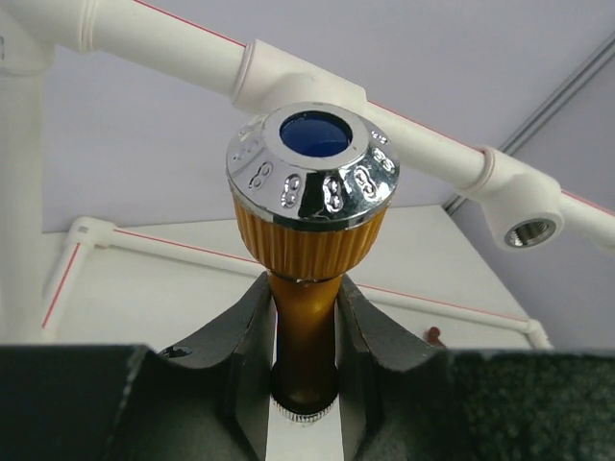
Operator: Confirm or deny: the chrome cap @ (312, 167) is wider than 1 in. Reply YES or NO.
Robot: YES
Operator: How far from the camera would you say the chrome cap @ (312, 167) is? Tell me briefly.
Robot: Seen from the camera, the chrome cap @ (312, 167) lies at a depth of 8.8 cm.
